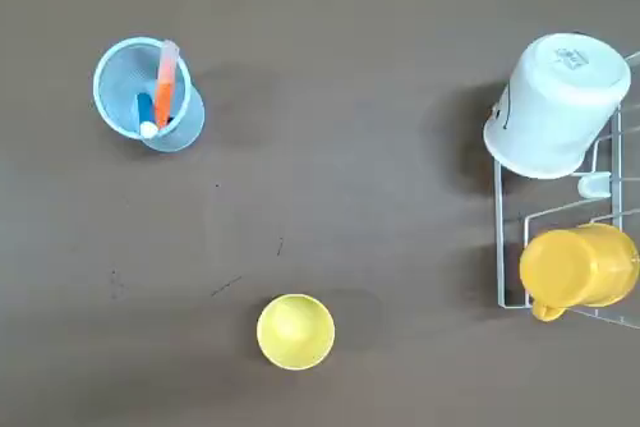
**Question:** Which edge should a side-to-side scan start from, left or right, if the blue cup located at column 127, row 69 is meant to come ahead of the yellow IKEA cup located at column 583, row 265?
**Answer:** Left

**Question:** When the yellow IKEA cup located at column 583, row 265 is pulled away from the blue cup located at column 127, row 69, which side of the yellow IKEA cup located at column 583, row 265 goes last, right or left?
**Answer:** Left

**Question:** If the picture were flipped upside down, would the blue cup located at column 127, row 69 be below the yellow IKEA cup located at column 583, row 265?
**Answer:** Yes

